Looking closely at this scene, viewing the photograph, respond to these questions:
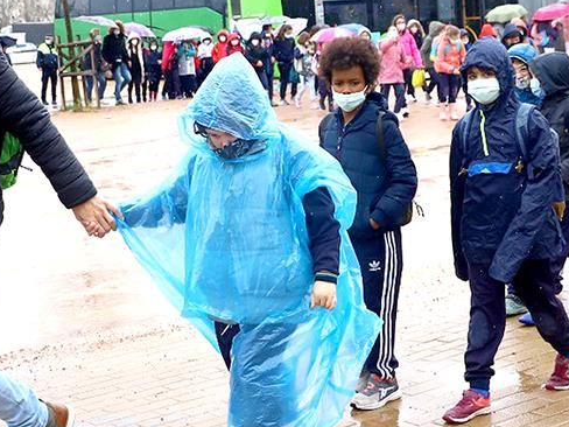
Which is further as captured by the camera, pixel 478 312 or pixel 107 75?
pixel 107 75

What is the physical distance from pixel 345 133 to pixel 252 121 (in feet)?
3.61

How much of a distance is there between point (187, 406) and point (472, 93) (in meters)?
1.97

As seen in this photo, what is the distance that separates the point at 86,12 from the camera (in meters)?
42.3

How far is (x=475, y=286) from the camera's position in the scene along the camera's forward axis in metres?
5.67

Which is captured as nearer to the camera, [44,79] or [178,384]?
[178,384]

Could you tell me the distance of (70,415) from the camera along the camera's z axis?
522 centimetres

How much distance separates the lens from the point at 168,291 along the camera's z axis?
5110 mm

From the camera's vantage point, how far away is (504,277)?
17.9ft

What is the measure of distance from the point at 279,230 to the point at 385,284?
114 centimetres

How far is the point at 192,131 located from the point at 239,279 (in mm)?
568

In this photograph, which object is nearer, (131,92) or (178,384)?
(178,384)

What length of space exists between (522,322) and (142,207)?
3018 millimetres

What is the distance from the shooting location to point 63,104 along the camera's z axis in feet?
102

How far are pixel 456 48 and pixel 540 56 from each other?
1604 centimetres

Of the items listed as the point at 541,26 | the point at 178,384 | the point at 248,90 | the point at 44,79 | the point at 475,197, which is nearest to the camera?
the point at 248,90

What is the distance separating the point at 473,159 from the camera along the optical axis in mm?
5683

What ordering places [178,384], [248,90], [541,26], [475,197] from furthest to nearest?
[541,26] > [178,384] > [475,197] > [248,90]

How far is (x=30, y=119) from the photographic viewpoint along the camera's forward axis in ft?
15.5

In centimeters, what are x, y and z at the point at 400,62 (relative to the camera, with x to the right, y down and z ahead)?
(202, -263, 2324)

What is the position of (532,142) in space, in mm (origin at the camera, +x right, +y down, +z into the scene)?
(1042, -297, 5576)

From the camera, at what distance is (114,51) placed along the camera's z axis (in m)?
31.6

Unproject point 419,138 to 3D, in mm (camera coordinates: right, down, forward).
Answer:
(1956, -1094, 19403)
